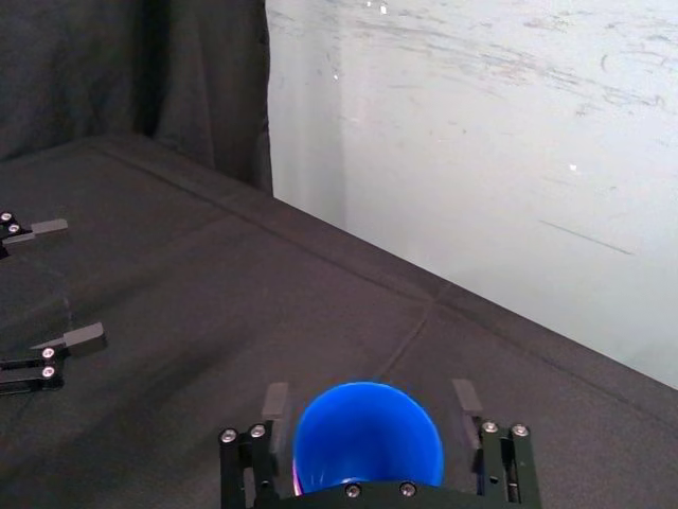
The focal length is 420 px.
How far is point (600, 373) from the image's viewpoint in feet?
1.113

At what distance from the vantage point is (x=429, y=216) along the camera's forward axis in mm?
726

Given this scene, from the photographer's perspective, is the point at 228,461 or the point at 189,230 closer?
the point at 228,461

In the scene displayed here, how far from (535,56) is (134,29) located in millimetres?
566

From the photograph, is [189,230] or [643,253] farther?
[643,253]

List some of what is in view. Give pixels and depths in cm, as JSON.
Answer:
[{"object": "blue cup", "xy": [366, 440], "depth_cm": 21.5}]

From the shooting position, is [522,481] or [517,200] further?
[517,200]

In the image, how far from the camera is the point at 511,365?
1.128 feet

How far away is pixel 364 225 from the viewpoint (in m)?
0.836

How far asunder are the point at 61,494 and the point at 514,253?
61.7cm

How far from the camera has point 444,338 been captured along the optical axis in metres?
0.363

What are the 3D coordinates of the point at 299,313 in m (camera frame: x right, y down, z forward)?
(-0.040, 0.047, 0.379)

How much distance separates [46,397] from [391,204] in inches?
23.27

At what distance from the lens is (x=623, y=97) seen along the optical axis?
470 mm

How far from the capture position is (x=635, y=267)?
0.550 metres

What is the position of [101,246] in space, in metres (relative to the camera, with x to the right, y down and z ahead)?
(-0.257, -0.016, 0.440)

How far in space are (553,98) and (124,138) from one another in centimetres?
62.0

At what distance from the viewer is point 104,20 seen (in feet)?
1.922
